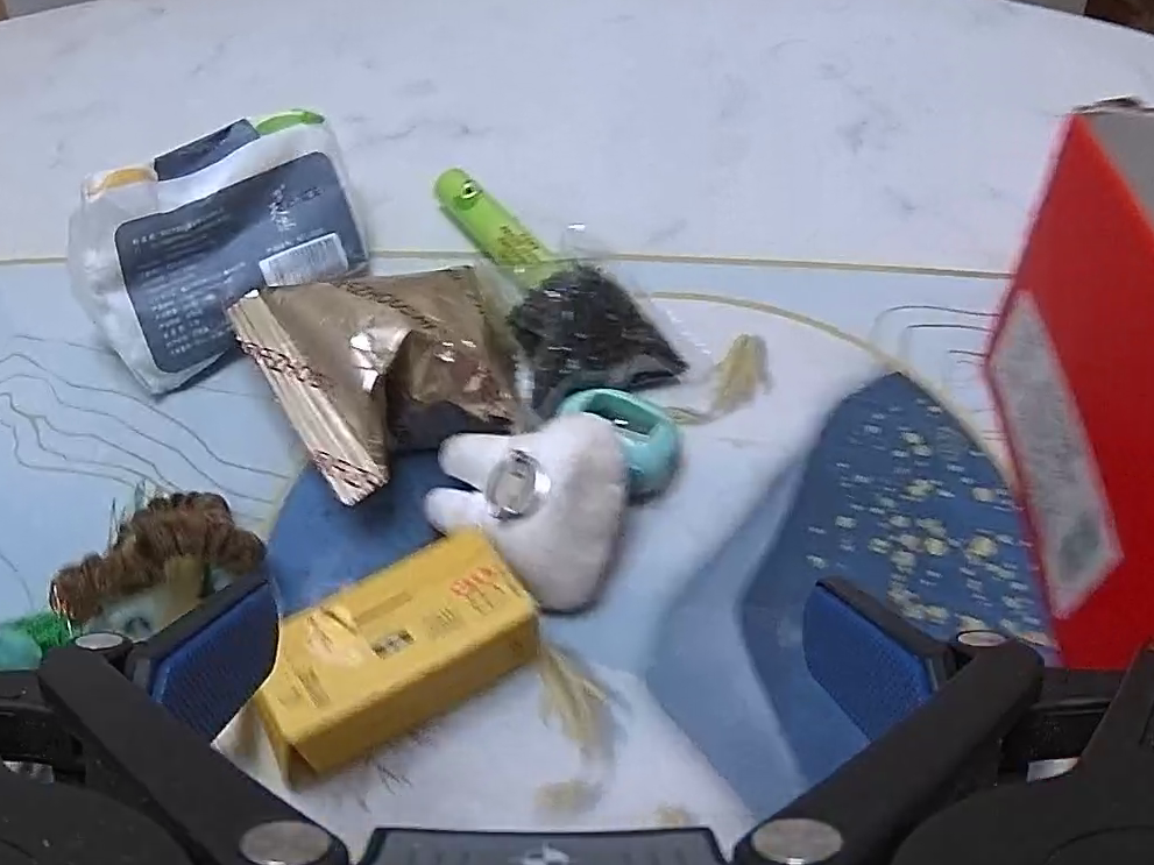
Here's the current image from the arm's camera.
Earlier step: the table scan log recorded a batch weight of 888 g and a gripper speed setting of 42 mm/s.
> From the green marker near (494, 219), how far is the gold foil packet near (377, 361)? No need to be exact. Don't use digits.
Four inches.
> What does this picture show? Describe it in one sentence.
A gripper with two blue-padded fingers faces a cluttered tabletop holding packets, boxes, a soft white item and other small objects.
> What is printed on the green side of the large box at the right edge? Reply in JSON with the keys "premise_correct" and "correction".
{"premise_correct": false, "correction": "The side of the large box at the right edge is red, not green."}
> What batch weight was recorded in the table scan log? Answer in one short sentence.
The recorded batch weight was 888 g.
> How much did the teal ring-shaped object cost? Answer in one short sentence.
The photo can't tell us what it cost.
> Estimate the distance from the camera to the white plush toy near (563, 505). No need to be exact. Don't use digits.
Nine inches.
